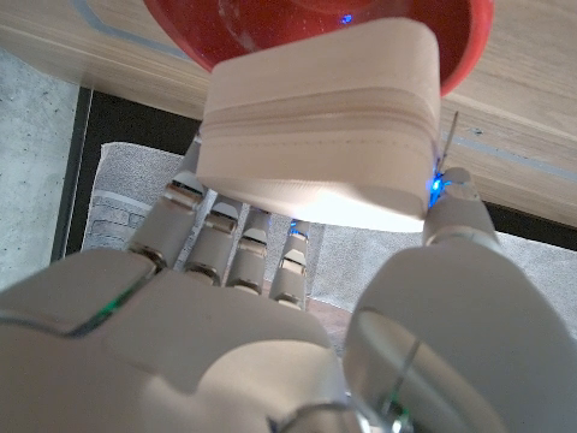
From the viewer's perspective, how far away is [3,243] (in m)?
0.493

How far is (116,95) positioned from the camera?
513 mm

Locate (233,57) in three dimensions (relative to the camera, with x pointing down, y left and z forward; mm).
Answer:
(-100, 37, 184)

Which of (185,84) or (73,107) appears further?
(73,107)

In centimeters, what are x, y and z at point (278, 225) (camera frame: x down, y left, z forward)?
(1.7, 1.9, 51.5)

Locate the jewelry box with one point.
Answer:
[321, 132]

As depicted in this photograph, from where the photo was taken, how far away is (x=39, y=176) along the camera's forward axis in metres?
0.542

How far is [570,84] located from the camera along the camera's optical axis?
193 mm

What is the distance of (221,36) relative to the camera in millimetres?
176

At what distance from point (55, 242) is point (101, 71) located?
31.1cm

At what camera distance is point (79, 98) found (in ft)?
1.702

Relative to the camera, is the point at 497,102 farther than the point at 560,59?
Yes

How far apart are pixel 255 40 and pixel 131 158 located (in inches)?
13.89

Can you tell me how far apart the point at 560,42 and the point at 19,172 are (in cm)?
74.2

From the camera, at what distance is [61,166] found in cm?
59.9

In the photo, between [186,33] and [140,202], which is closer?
[186,33]

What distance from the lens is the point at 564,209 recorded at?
506mm

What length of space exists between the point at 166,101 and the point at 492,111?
47.2 cm
